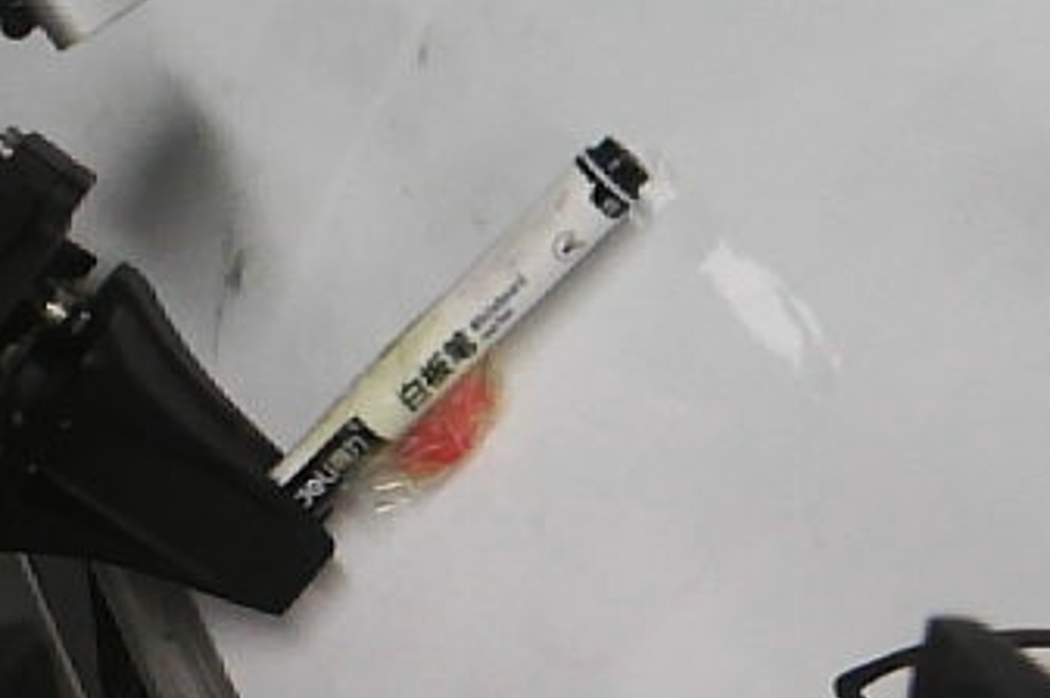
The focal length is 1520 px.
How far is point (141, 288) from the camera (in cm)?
33.2
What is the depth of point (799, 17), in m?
0.314
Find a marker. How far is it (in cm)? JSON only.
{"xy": [596, 194], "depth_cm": 30.6}
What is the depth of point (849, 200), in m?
0.298
